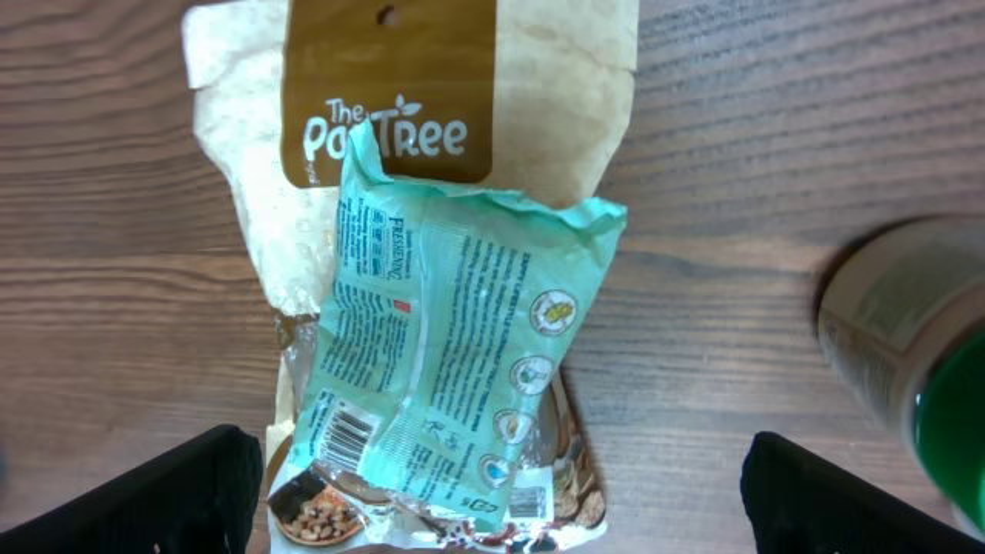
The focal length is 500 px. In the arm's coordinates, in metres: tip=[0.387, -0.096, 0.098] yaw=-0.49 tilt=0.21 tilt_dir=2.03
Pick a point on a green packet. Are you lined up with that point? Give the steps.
Green packet: pixel (473, 266)
Spot straight below the gripper: (517, 353)
Offset right in the picture: about -0.012 m
Offset up in the picture: about 0.024 m
Picture right, in the arm's axes = (cos(yaw), sin(yaw)) = (cos(-0.49), sin(-0.49)) = (0.882, -0.471)
Picture up, in the arm's axes = (-sin(yaw), cos(yaw)) = (0.471, 0.882)
Move = offset right * picture right + offset up * picture up = -0.012 * (0.882, -0.471) + 0.024 * (0.471, 0.882) = (0.001, 0.027) m
New position = tip + move = (0.387, -0.096) + (0.001, 0.027) = (0.388, -0.069) m
Length of the move = sqrt(0.001^2 + 0.027^2) = 0.027 m
Lined up (within 0.02 m)? 0.027 >= 0.02, so no
